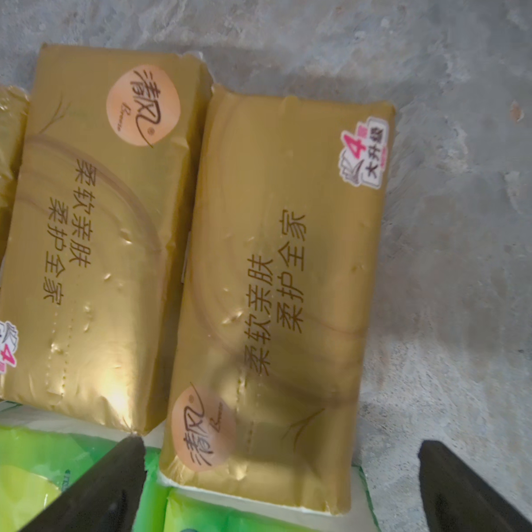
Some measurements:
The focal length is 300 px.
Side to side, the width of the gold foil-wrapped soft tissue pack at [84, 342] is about 78 millimetres.
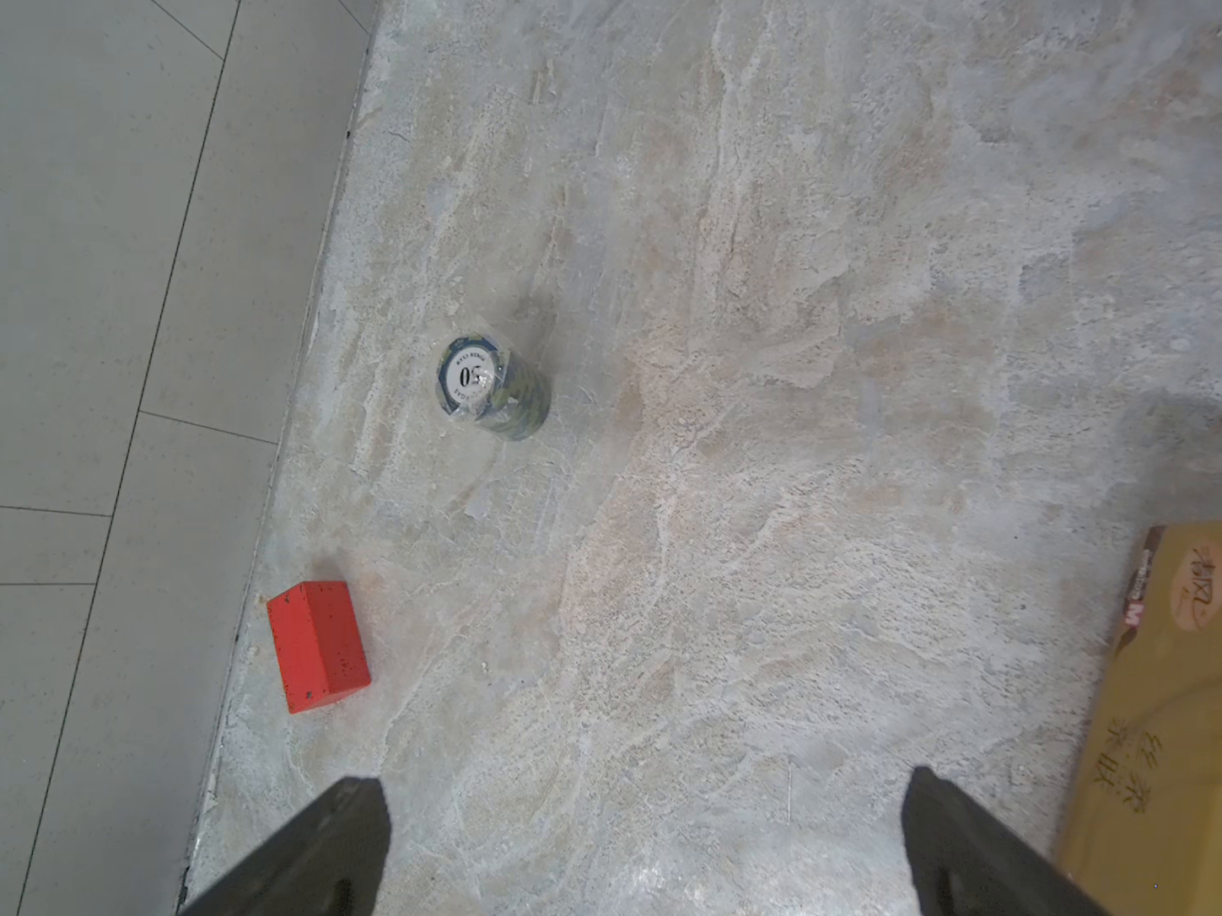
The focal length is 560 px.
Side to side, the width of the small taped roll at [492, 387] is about 34 millimetres.
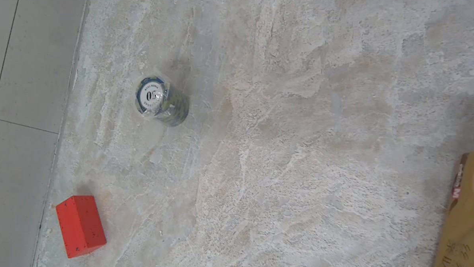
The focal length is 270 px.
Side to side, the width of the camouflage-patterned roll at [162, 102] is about 35 millimetres.
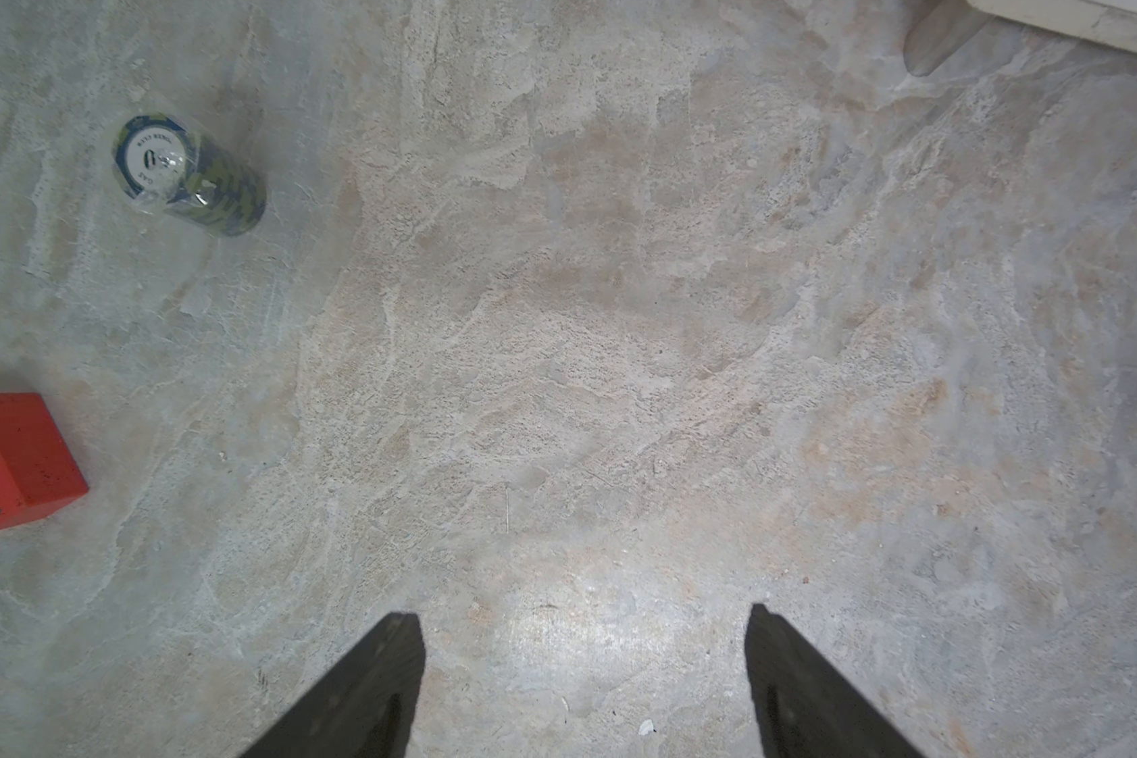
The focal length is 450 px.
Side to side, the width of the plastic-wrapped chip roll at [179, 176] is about 37 millimetres.
